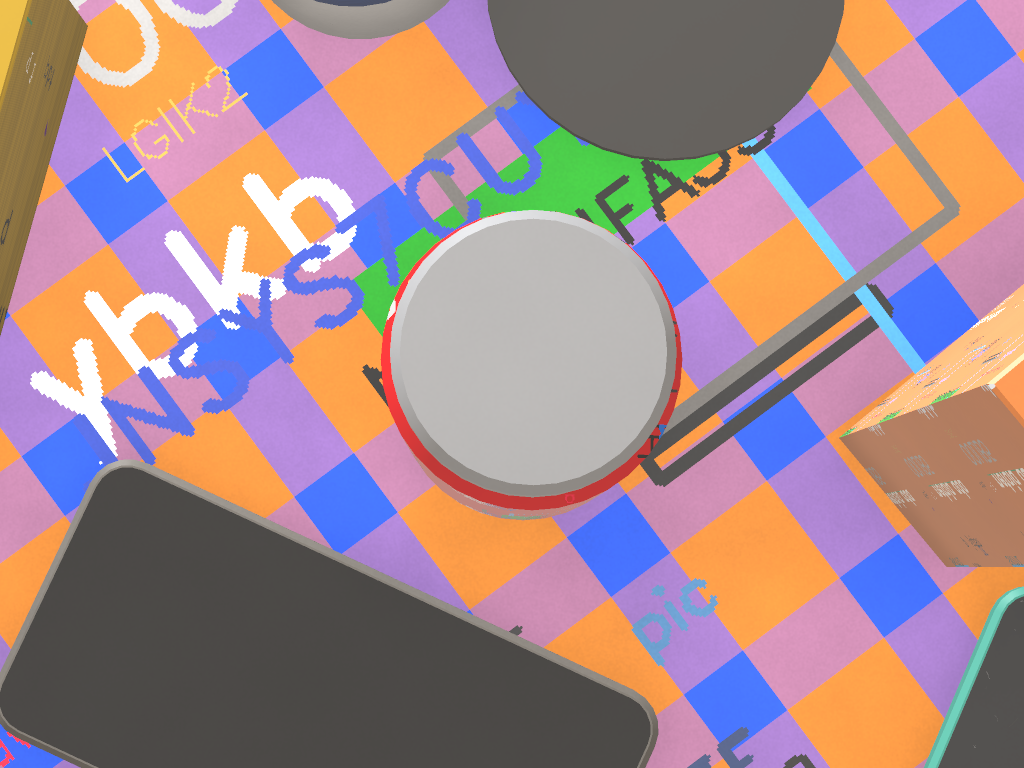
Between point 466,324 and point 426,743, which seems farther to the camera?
point 426,743

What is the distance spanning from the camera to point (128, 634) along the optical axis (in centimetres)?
66.0

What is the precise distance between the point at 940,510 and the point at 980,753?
7.6cm

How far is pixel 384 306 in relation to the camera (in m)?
0.67

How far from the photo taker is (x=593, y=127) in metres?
0.67

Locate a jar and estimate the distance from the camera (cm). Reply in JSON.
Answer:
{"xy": [530, 363], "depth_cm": 53.3}

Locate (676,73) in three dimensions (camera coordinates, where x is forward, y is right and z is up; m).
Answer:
(0.675, 0.041, 0.077)

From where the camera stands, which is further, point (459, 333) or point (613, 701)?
point (613, 701)

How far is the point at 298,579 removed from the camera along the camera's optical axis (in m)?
0.66

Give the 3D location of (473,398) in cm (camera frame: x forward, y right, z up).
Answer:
(53.2, -0.7, -0.3)

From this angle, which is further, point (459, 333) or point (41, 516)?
point (41, 516)

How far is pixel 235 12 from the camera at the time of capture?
0.68m

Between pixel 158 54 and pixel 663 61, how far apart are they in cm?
12.5

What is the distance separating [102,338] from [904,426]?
0.21m

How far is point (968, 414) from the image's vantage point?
510 mm

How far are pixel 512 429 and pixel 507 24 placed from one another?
17.3cm

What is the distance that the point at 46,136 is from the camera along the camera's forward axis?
66.3 cm

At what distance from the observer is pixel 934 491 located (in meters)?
0.61
